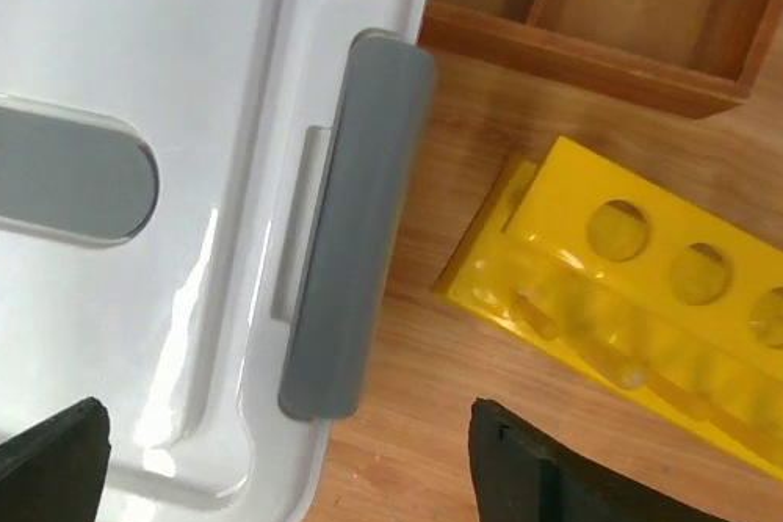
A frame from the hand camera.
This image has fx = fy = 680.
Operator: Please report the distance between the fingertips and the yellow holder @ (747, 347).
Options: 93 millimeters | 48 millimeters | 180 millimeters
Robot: 180 millimeters
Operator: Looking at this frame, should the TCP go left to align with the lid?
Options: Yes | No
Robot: Yes
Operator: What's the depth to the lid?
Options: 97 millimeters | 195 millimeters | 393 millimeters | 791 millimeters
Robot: 195 millimeters
